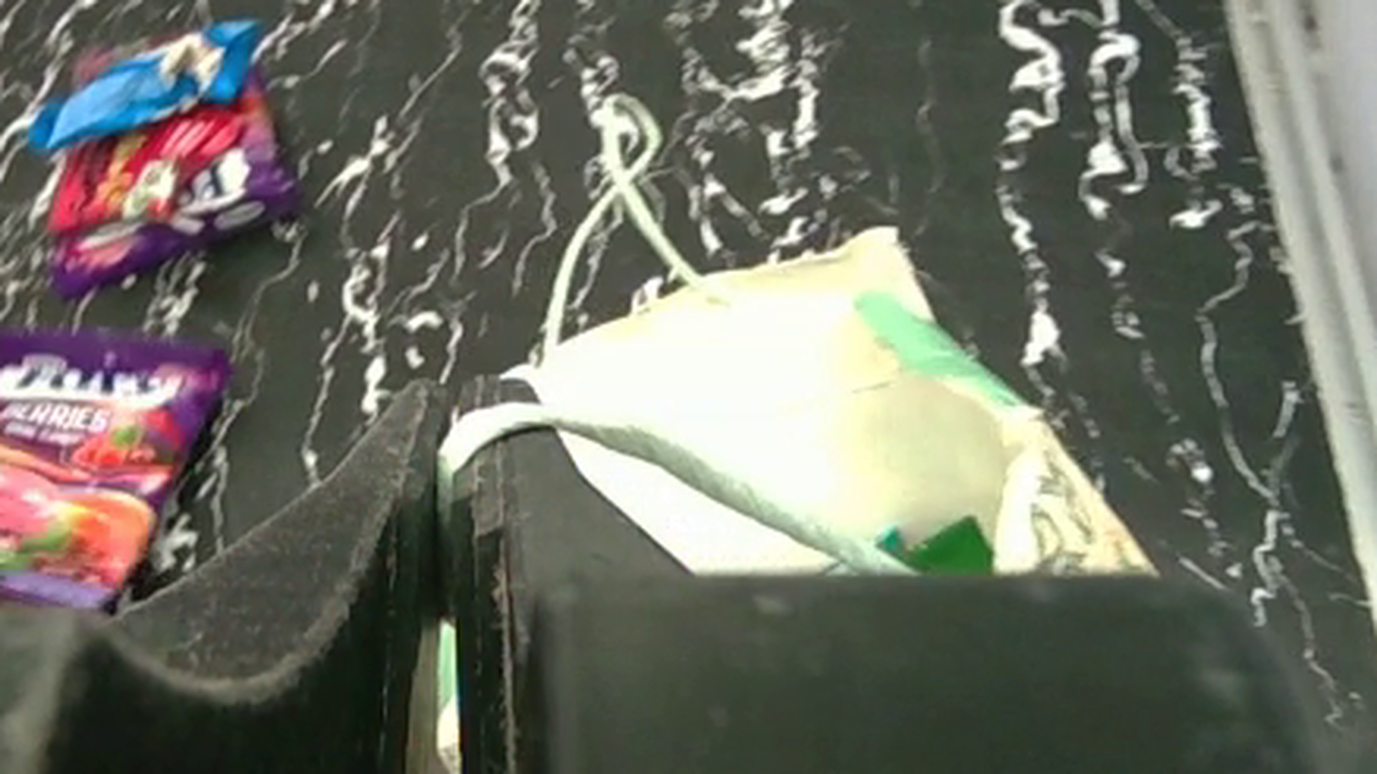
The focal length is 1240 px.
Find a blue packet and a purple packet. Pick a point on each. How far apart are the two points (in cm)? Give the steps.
Blue packet: at (205, 67), depth ≈ 61.7 cm
Purple packet: at (249, 187), depth ≈ 62.4 cm
Offset across the image ≈ 6.3 cm
Depth offset = 62.4 - 61.7 = 0.7 cm
Straight-line distance = √(offset across the image² + depth offset²) = √(6.3² + 0.7²) = 6.3 cm
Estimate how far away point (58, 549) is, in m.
0.514
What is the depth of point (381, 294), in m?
0.614
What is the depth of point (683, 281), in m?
0.593
